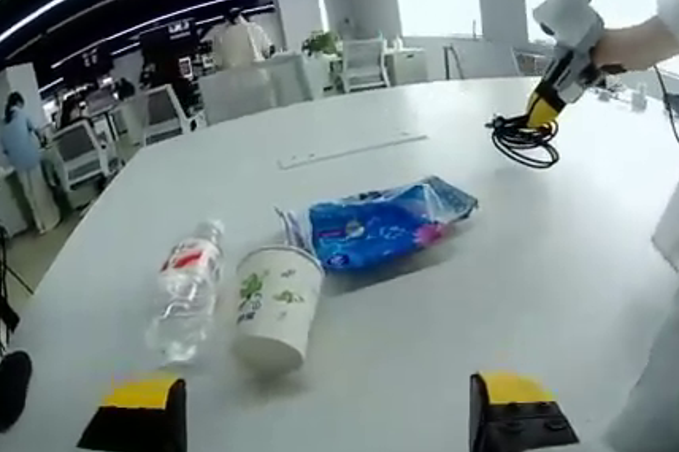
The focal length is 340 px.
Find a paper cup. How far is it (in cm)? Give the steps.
Position in the image: (280, 276)
Edge pixels: (273, 374), (281, 247)
Size in pixels = √((281 - 273)² + (374 - 247)²) = 127 px
Real size ≈ 8.5 cm
Depth = focal length · real size / size in pixels = 340 · 8.5 / 127 = 22.8 cm
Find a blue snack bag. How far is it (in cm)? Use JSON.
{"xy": [368, 229], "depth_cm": 29.3}
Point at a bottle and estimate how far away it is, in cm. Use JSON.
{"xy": [192, 268], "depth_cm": 24.9}
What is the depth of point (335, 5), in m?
5.402
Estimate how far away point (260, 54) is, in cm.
261.4
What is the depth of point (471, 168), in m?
0.417
